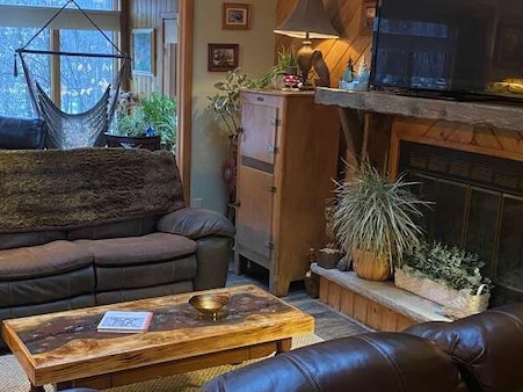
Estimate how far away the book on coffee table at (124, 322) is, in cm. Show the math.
Endpoints: (99, 321), (151, 321)
Physical span ≈ 21.6 cm
Apparent span = 151 - 99 = 52 px
Focal length ≈ 700 px
Distance = focal length × physical span / apparent span = 700 × 21.6 / 52 = 290.8 cm
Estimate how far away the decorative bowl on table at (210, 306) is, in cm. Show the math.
Endpoints: (188, 301), (228, 301)
Physical span ≈ 17.0 cm
Apparent span = 228 - 188 = 40 px
Distance = focal length × physical span / apparent span = 700 × 17.0 / 40 = 297.5 cm
